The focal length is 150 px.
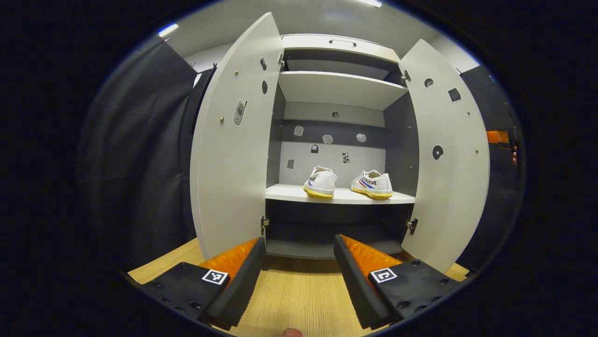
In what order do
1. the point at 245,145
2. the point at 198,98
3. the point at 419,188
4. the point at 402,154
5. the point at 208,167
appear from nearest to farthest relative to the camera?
the point at 208,167 → the point at 245,145 → the point at 419,188 → the point at 402,154 → the point at 198,98

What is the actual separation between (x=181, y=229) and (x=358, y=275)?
3.546 feet

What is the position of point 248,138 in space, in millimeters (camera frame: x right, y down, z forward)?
(-98, -71, 268)

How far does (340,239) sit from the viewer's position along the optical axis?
0.13 metres

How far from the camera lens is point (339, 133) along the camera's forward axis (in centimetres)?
64.1

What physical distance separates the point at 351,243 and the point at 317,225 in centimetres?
52.8

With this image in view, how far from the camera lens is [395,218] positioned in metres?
0.47

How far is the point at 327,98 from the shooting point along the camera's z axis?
0.58 m

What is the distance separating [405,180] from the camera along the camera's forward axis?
1.479 feet

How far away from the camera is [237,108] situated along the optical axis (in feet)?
0.68

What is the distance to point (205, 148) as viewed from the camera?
0.490ft

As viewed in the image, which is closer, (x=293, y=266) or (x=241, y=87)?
(x=241, y=87)

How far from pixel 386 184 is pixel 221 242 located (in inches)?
16.80

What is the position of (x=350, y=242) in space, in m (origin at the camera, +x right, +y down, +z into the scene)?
(0.049, 0.077, 0.122)

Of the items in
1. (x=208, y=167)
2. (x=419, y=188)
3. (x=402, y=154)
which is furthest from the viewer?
(x=402, y=154)

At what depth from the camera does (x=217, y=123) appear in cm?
16.3

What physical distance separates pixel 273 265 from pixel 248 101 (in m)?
0.57

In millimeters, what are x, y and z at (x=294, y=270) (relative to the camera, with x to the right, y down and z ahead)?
(-17, 396, 418)

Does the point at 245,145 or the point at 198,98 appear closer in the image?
the point at 245,145

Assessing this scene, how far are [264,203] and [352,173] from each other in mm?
437

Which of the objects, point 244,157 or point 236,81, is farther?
point 244,157

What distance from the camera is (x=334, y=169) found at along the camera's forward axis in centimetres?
66.1

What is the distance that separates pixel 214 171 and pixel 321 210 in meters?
0.57
